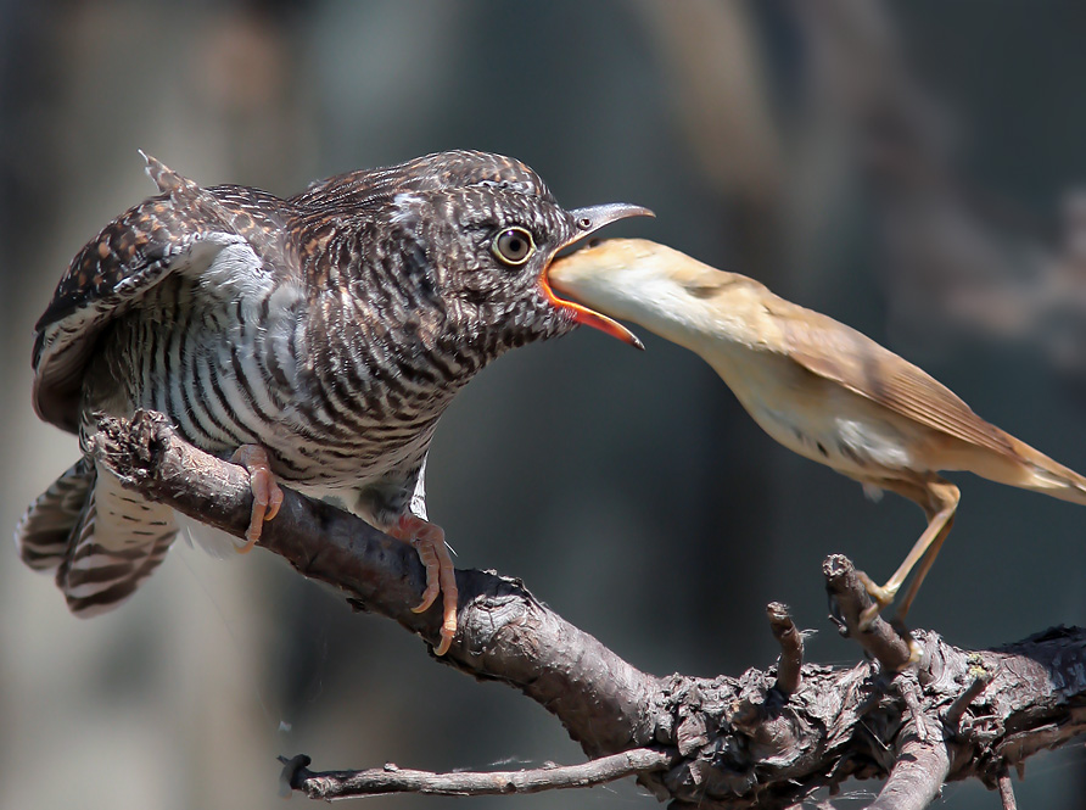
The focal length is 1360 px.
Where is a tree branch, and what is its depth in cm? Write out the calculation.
Position in the image: (469, 781)
Edge pixels: (290, 785), (670, 763)
Size in the image = √((670 − 290)² + (785 − 763)²) = 381 px
True size ≈ 8.3 cm
Distance from the camera = focal length × true size ÷ size in the image = 1360 × 8.3 ÷ 381 = 29.6 cm
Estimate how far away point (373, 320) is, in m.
0.334
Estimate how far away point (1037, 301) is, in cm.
43.0
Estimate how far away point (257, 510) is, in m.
0.310
